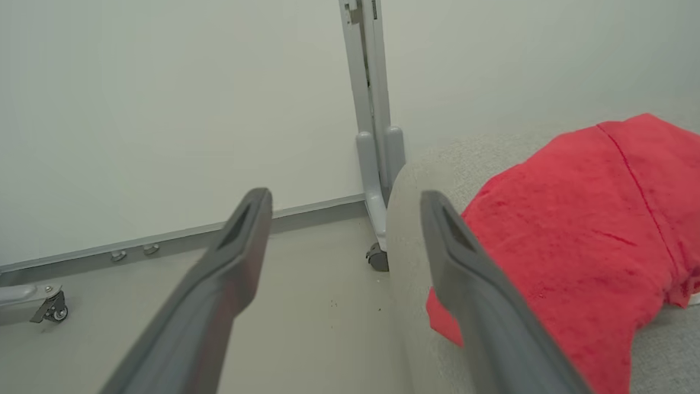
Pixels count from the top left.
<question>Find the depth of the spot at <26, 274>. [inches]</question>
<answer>36.5 inches.</answer>
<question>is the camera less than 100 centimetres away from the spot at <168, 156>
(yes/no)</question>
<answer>Yes.</answer>
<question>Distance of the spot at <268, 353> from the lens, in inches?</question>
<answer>26.7 inches.</answer>
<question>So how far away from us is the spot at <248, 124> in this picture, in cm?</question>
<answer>79.0 centimetres.</answer>
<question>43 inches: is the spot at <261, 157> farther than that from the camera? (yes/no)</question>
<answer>No.</answer>
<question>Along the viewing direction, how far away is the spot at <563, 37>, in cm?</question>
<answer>78.0 centimetres.</answer>
